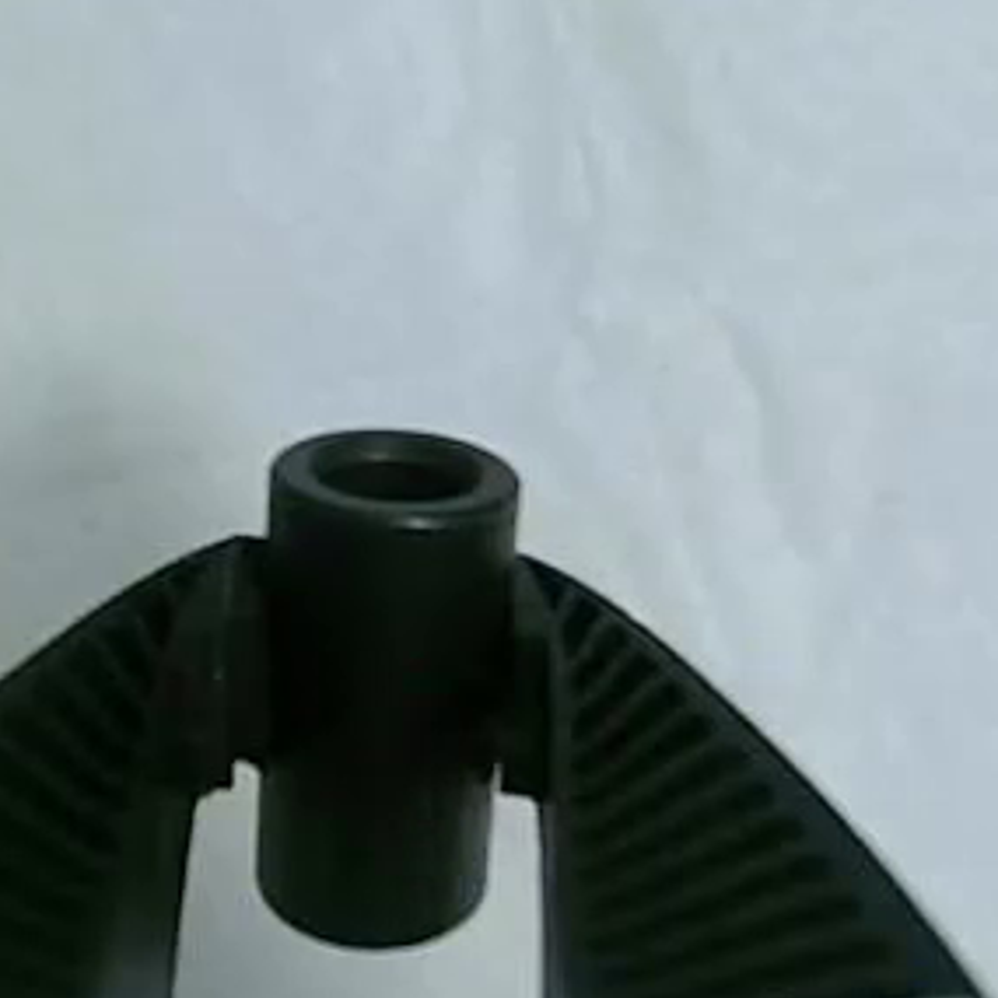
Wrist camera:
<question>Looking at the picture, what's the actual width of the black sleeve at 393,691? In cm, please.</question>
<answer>2.0 centimetres</answer>
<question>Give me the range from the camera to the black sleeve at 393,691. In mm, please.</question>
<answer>126 millimetres</answer>
